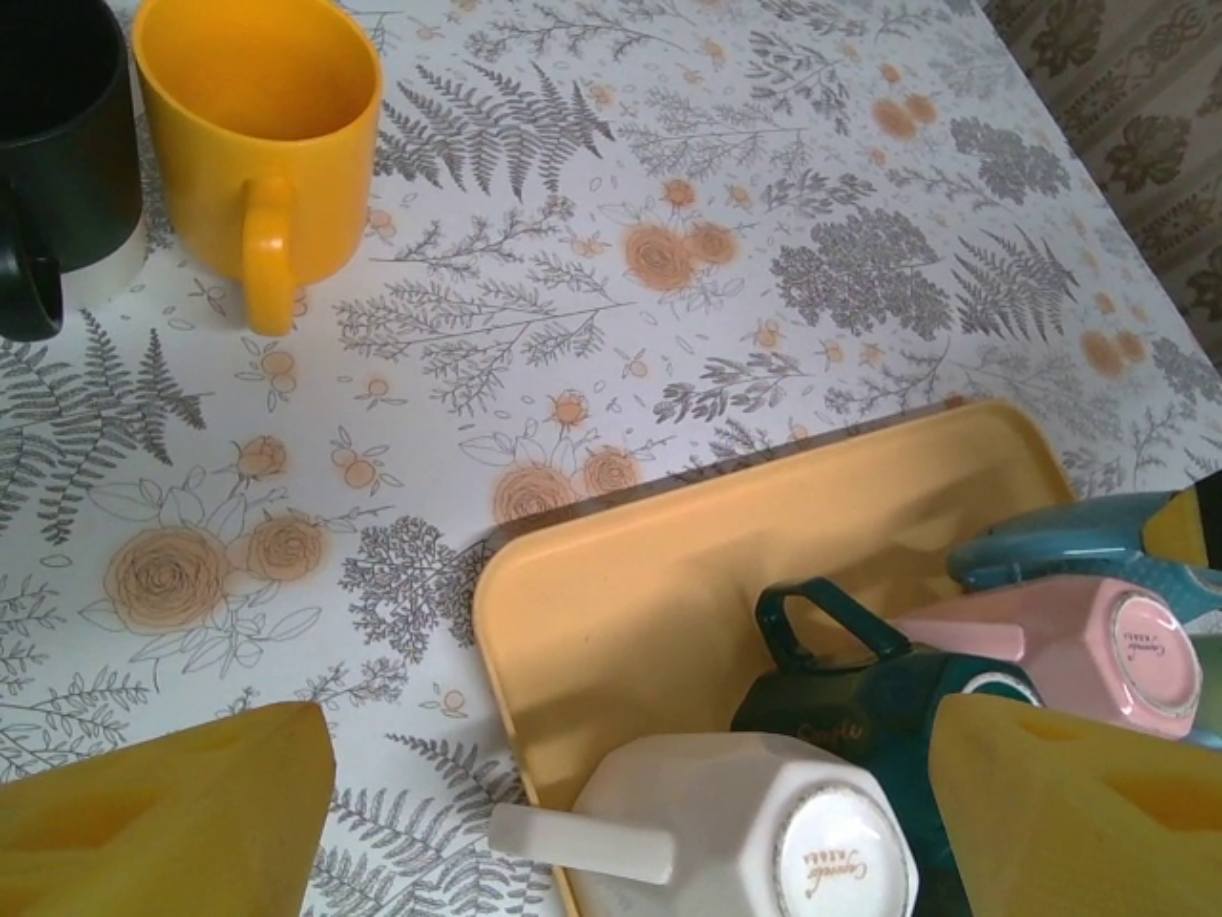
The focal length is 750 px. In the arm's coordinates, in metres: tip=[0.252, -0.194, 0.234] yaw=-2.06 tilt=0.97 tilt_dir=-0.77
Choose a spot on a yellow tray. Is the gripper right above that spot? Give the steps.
Yellow tray: pixel (617, 635)
Where the gripper would land: (409, 796)
Gap right in the picture ~ 0.081 m
Gap up in the picture ~ 0.066 m
Picture right, in the arm's axes = (cos(yaw), sin(yaw)) = (cos(-2.06), sin(-2.06)) = (-0.470, -0.883)
Picture up, in the arm's axes = (-sin(yaw), cos(yaw)) = (0.883, -0.470)
Move = gap right * picture right + gap up * picture up = 0.081 * (-0.470, -0.883) + 0.066 * (0.883, -0.470) = (0.020, -0.103) m
New position = tip + move = (0.252, -0.194) + (0.020, -0.103) = (0.272, -0.297) m
Distance to move = sqrt(0.020**2 + (-0.103)**2) = 0.105 m
Lined up (within 0.02 m)? 0.105 >= 0.02, so no
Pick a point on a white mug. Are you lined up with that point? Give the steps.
White mug: pixel (718, 822)
Where the gripper would land: (409, 796)
Gap right in the picture ~ 0.075 m
Gap up in the picture ~ -0.010 m
Picture right, in the arm's axes = (cos(yaw), sin(yaw)) = (cos(-2.06), sin(-2.06)) = (-0.470, -0.883)
Picture up, in the arm's axes = (-sin(yaw), cos(yaw)) = (0.883, -0.470)
Move = gap right * picture right + gap up * picture up = 0.075 * (-0.470, -0.883) + (-0.010) * (0.883, -0.470) = (-0.044, -0.062) m
New position = tip + move = (0.252, -0.194) + (-0.044, -0.062) = (0.208, -0.256) m
Distance to move = sqrt((-0.044)**2 + (-0.062)**2) = 0.076 m
Lined up (within 0.02 m)? 0.076 >= 0.02, so no
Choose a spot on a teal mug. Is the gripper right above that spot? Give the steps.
Teal mug: pixel (867, 711)
Where the gripper would land: (409, 796)
Gap right in the picture ~ 0.142 m
Gap up in the picture ~ 0.025 m
Picture right, in the arm's axes = (cos(yaw), sin(yaw)) = (cos(-2.06), sin(-2.06)) = (-0.470, -0.883)
Picture up, in the arm's axes = (-sin(yaw), cos(yaw)) = (0.883, -0.470)
Move = gap right * picture right + gap up * picture up = 0.142 * (-0.470, -0.883) + 0.025 * (0.883, -0.470) = (-0.045, -0.137) m
New position = tip + move = (0.252, -0.194) + (-0.045, -0.137) = (0.207, -0.331) m
Distance to move = sqrt((-0.045)**2 + (-0.137)**2) = 0.144 m
Lined up (within 0.02 m)? 0.144 >= 0.02, so no
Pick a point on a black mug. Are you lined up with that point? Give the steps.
Black mug: pixel (69, 161)
Where the gripper would land: (409, 796)
Gap right in the picture ~ -0.136 m
Gap up in the picture ~ 0.175 m
Picture right, in the arm's axes = (cos(yaw), sin(yaw)) = (cos(-2.06), sin(-2.06)) = (-0.470, -0.883)
Picture up, in the arm's axes = (-sin(yaw), cos(yaw)) = (0.883, -0.470)
Move = gap right * picture right + gap up * picture up = -0.136 * (-0.470, -0.883) + 0.175 * (0.883, -0.470) = (0.218, 0.038) m
New position = tip + move = (0.252, -0.194) + (0.218, 0.038) = (0.470, -0.156) m
Distance to move = sqrt(0.218**2 + 0.038**2) = 0.221 m
Lined up (within 0.02 m)? 0.221 >= 0.02, so no
